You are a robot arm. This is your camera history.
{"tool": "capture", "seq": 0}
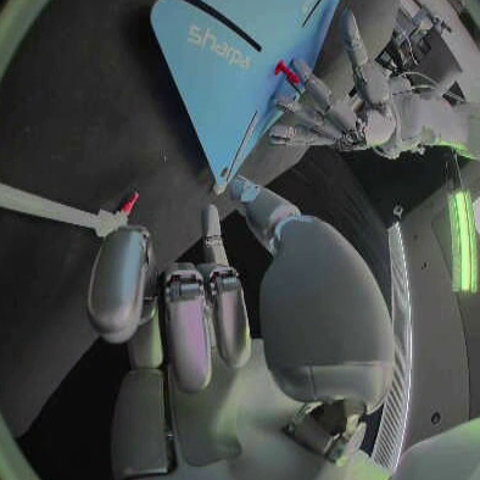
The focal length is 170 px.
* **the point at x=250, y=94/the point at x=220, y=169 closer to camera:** the point at x=250, y=94
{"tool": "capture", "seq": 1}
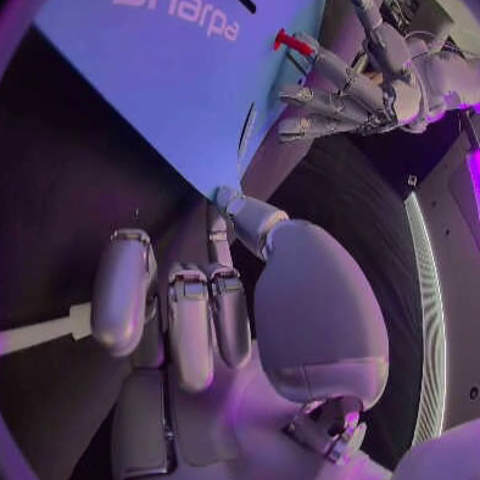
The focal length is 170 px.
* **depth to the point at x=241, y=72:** 91 millimetres
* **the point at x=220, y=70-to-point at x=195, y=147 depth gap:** 23 millimetres
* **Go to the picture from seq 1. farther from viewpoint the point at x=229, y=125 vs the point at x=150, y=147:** the point at x=229, y=125
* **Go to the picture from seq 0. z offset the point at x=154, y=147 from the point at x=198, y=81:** 22 millimetres
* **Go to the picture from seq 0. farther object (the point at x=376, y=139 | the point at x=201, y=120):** the point at x=376, y=139
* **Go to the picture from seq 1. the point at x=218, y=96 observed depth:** 90 millimetres
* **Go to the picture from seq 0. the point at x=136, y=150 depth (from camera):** 102 millimetres
